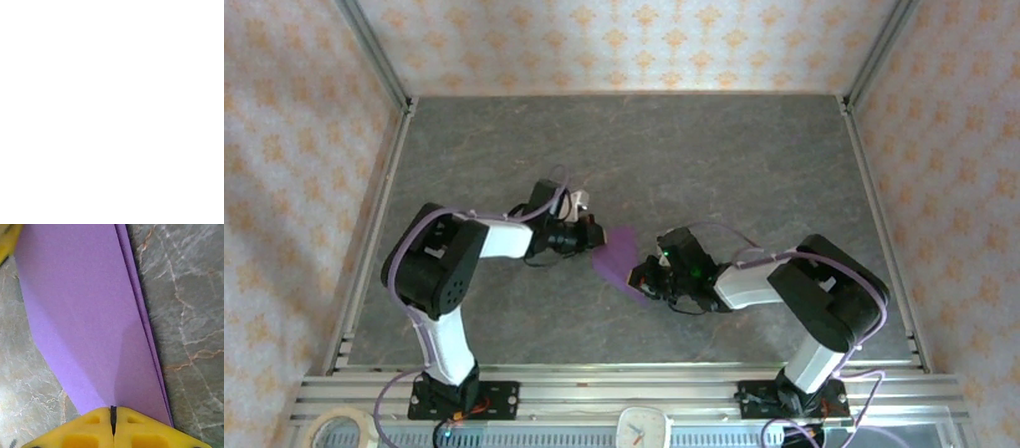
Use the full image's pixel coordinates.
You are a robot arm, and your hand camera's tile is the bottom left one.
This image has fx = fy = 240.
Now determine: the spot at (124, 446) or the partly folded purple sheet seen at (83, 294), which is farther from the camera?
The partly folded purple sheet seen at (83, 294).
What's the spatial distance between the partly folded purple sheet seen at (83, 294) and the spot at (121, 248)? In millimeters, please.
Approximately 27 millimeters.
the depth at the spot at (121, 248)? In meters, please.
Approximately 0.07 meters.
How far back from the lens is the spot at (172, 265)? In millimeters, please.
Approximately 63 millimeters.
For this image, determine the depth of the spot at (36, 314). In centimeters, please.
Approximately 14 centimeters.
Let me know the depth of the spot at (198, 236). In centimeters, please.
Approximately 6 centimeters.
